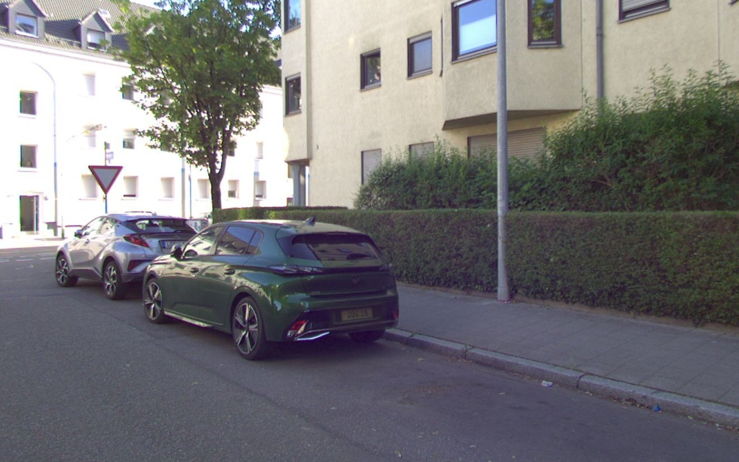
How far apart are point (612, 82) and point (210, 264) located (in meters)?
8.00

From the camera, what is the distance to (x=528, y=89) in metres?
10.7

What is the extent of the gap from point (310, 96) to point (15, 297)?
10011 millimetres

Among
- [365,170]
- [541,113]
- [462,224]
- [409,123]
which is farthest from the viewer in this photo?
[365,170]

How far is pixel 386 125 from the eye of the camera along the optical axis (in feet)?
48.7

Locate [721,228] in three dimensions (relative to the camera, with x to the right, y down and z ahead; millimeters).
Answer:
(3961, -30, 6260)

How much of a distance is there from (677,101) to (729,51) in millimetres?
2074

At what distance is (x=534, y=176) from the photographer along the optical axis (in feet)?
30.8

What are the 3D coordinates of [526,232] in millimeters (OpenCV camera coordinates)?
(2277, 13, 8049)

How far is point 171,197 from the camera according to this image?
125 feet

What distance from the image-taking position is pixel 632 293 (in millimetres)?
7211

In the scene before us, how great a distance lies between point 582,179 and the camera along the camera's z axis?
843 centimetres

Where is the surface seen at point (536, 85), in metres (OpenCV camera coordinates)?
(3.25, -2.76, 10.65)

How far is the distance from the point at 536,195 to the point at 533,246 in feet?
4.83

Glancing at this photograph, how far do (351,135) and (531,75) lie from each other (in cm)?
649

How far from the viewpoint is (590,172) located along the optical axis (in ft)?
27.4

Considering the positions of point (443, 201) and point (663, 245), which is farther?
point (443, 201)

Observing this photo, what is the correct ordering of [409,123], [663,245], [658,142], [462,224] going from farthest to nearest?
[409,123]
[462,224]
[658,142]
[663,245]

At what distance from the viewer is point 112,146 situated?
34.6 m

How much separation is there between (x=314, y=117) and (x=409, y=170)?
6502mm

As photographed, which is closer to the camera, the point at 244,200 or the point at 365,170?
the point at 365,170

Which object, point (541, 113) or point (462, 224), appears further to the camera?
point (541, 113)

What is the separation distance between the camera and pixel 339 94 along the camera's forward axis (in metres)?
16.4
